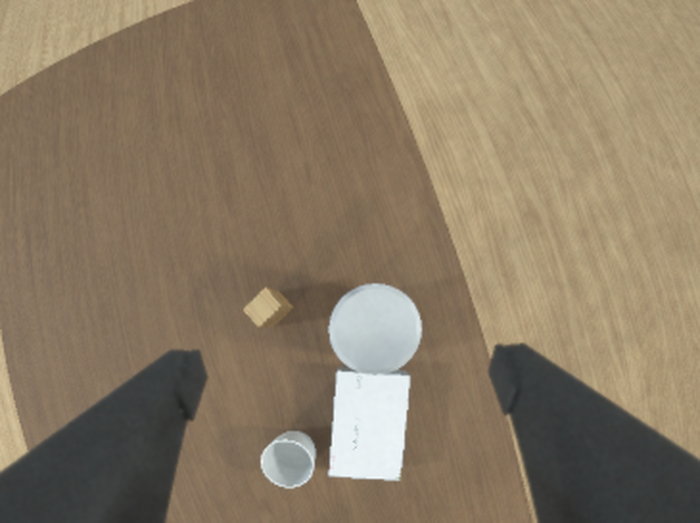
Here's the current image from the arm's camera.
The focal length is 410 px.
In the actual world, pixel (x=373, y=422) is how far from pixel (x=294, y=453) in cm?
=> About 9.5 centimeters
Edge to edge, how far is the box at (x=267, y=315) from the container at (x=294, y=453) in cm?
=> About 10.6 centimeters
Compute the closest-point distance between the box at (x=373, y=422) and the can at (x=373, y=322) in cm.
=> About 0.9 centimeters
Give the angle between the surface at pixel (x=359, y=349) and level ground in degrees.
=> About 0°
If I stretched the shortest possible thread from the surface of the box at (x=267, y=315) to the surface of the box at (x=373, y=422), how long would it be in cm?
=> About 7.5 centimeters
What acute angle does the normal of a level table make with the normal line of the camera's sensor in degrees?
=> About 8°
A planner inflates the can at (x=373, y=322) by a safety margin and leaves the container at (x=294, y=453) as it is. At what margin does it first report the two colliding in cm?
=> About 9.4 centimeters
